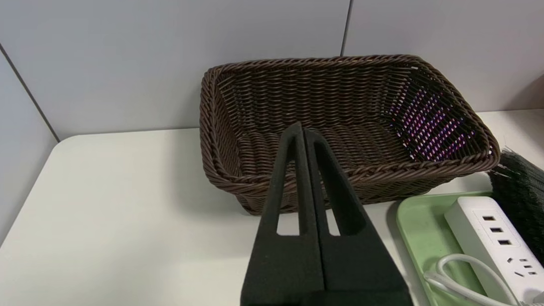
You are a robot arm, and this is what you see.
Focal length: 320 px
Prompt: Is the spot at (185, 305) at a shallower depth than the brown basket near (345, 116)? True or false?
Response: True

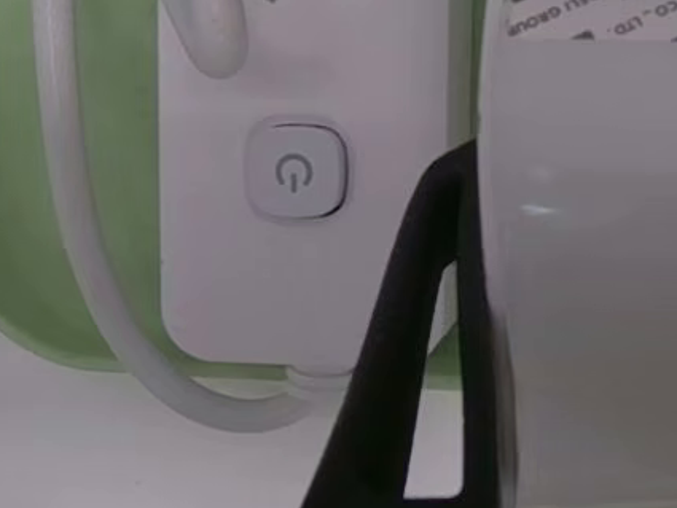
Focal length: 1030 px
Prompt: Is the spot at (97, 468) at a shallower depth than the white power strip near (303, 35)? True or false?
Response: False

